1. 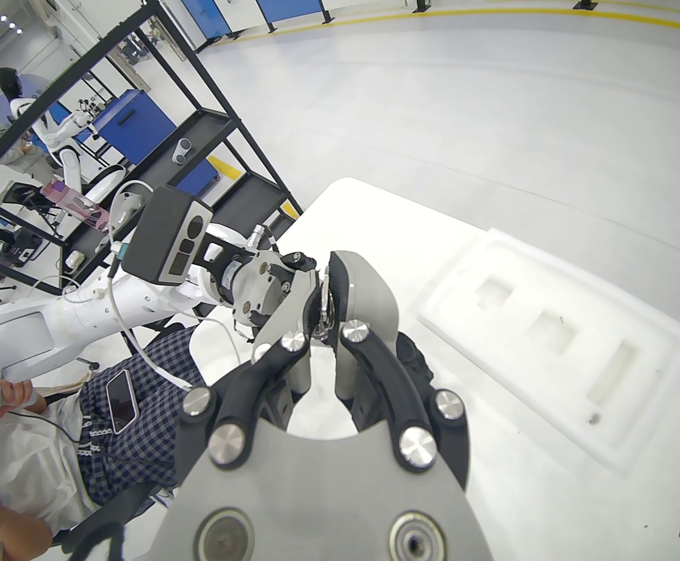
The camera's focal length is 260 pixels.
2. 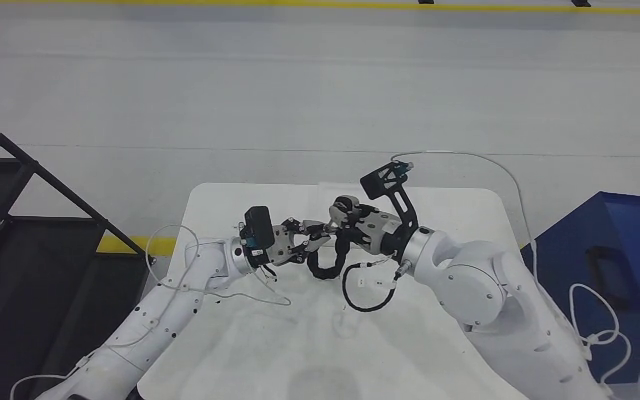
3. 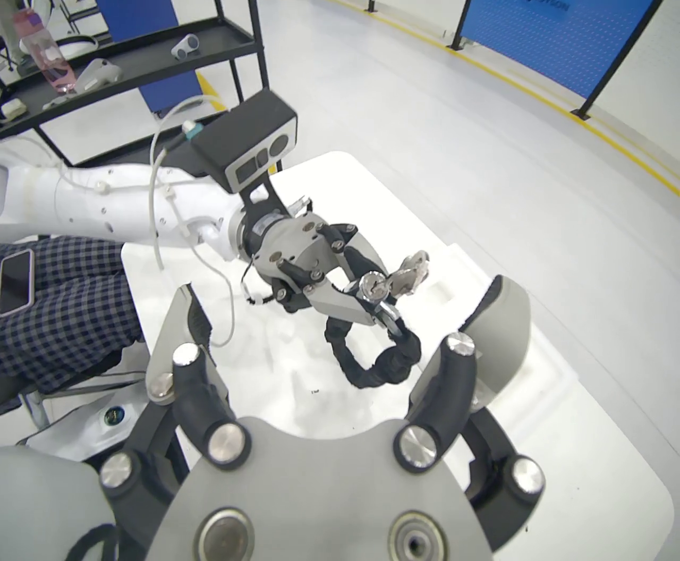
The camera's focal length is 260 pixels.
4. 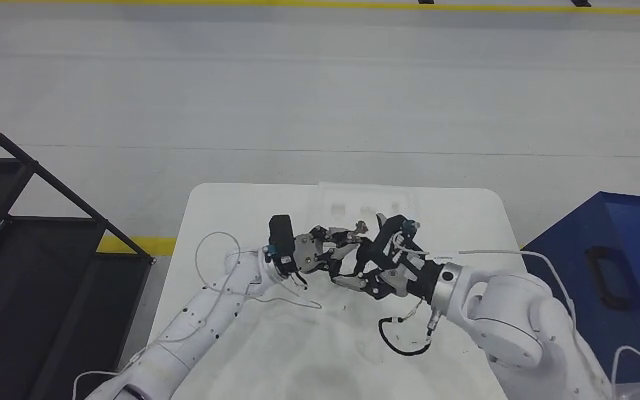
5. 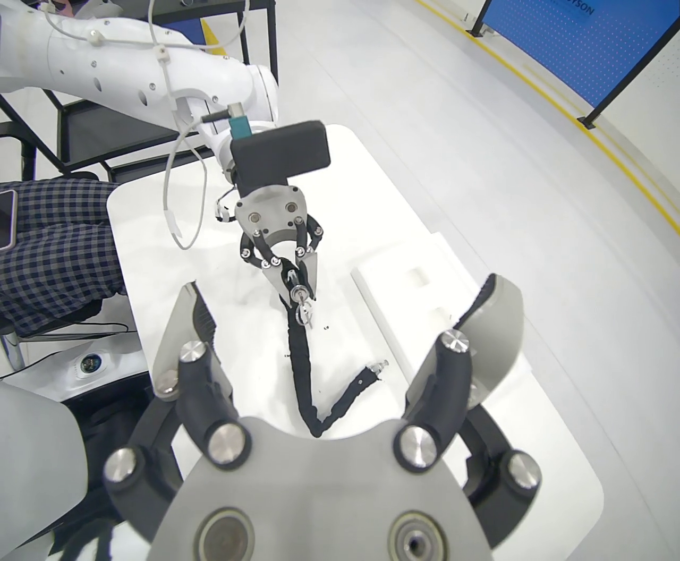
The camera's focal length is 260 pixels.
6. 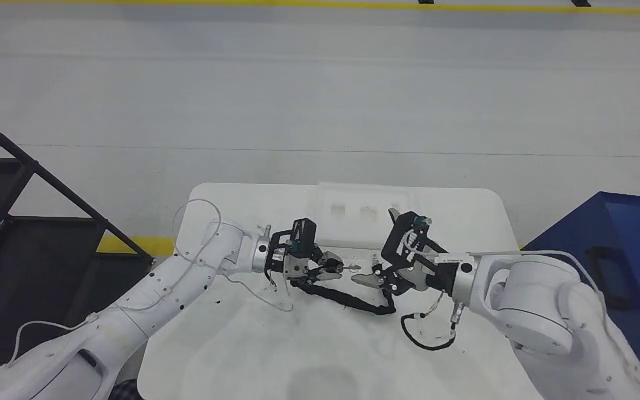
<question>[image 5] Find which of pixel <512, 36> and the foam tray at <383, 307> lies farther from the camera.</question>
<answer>pixel <512, 36></answer>
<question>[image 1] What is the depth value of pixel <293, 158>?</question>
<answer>roughly 78.7 inches</answer>
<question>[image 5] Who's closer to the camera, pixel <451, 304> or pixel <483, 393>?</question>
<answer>pixel <483, 393></answer>
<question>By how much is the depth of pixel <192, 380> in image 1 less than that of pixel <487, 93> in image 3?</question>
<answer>62.5 inches</answer>
